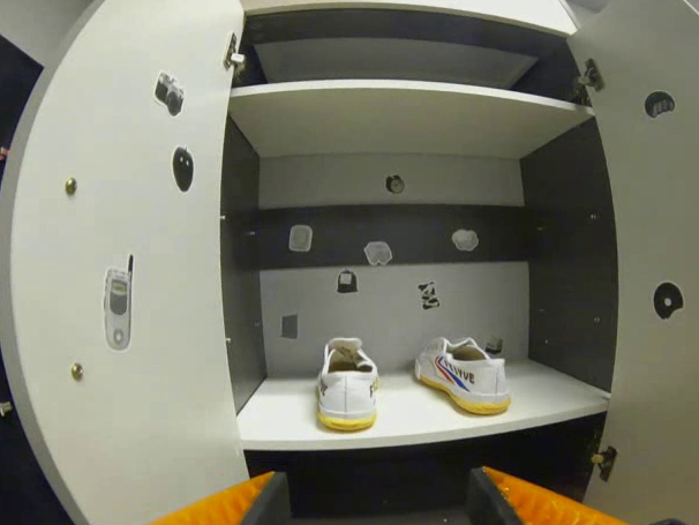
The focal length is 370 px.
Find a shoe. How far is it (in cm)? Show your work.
Location: (338, 411)
Opposite edges: (318, 382), (378, 385)
Apparent size = sqrt((378 - 318)^2 + (385 - 382)^2) = 60 px
Physical size ≈ 6.6 cm
Distance = focal length * physical size / apparent size = 370 * 6.6 / 60 = 40.7 cm
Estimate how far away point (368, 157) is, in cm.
60.4
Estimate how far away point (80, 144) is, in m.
0.119
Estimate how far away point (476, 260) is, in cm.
63.7
